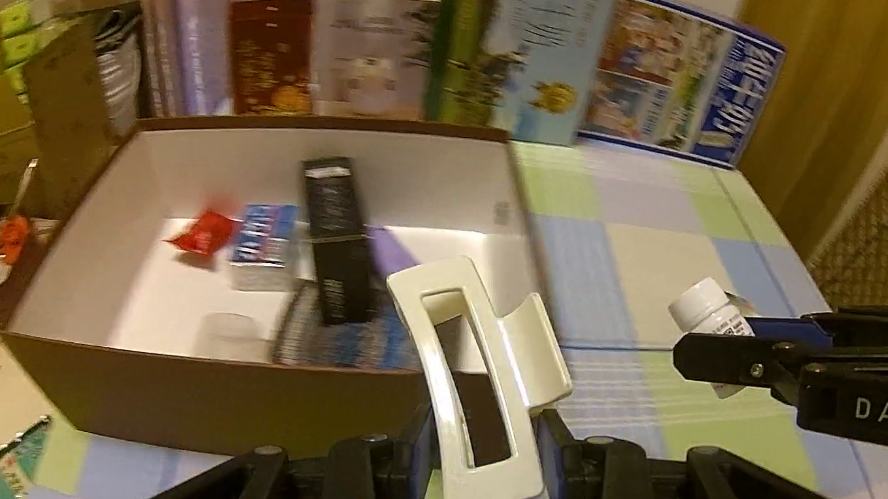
How wide should I open the fingers to get around the black carton, in cm? Answer in JSON.
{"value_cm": 3.9}
Is the red packet nearer to the camera than the black carton, or the other way round? Answer in JSON.
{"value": "black carton"}
What's the spatial distance between the black carton at x=337, y=251 and the red packet at x=202, y=232, in cm? Answer in JSON.
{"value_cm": 17.4}
